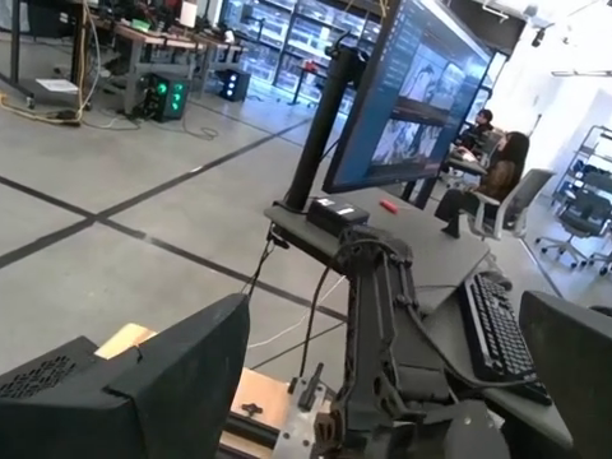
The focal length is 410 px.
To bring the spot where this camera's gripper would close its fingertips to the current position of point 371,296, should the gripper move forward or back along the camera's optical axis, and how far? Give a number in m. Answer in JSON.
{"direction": "forward", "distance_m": 0.443}

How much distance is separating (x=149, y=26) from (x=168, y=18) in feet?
1.215

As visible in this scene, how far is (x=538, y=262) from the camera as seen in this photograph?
14.186 ft

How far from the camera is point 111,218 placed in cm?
269.9

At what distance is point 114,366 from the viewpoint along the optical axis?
2.77 inches

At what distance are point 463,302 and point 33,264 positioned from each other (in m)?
2.053

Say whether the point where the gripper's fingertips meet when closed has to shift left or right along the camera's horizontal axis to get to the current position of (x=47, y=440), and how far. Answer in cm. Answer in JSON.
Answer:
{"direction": "left", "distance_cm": 4.9}

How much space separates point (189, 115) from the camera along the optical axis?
17.479 feet

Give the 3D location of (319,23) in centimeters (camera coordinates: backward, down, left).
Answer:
(-555.2, -276.1, -19.0)

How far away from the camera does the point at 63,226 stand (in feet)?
8.149

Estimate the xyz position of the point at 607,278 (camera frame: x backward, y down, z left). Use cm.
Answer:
(-450.6, 57.8, -354.7)

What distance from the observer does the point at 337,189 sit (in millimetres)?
859

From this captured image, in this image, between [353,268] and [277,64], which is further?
[277,64]

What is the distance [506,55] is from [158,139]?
177.33 inches

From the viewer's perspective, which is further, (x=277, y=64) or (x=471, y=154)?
(x=277, y=64)

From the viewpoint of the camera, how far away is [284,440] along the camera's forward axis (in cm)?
58.6

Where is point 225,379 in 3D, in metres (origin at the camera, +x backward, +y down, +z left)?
(-0.092, 0.033, 0.018)

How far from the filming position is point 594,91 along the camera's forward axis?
4903mm

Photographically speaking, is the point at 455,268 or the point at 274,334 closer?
the point at 455,268

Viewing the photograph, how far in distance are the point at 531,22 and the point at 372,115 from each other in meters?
5.763

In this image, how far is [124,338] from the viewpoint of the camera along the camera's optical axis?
27.71 inches

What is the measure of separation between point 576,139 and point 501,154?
278.6 centimetres

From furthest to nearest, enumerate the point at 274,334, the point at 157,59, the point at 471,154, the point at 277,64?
the point at 277,64 → the point at 157,59 → the point at 471,154 → the point at 274,334

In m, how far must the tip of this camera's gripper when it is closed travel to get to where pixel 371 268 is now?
0.471

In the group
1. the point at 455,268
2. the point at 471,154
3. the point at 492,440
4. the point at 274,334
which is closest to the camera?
the point at 492,440

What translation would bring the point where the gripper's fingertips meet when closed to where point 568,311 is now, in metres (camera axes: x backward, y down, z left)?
(0.024, -0.003, -0.036)

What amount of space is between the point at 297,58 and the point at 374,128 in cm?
534.6
